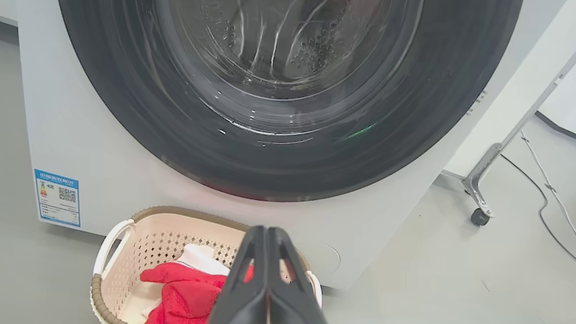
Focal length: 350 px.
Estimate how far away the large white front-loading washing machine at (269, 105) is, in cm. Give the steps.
Real size ≈ 54.2 cm
Endpoints: (26, 105), (472, 105)
Apparent size = 472 − 26 = 446 px
Depth = focal length × real size / apparent size = 350 × 54.2 / 446 = 42.5 cm
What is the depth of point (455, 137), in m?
0.462
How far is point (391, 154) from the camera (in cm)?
43.1
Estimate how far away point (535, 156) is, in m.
2.001
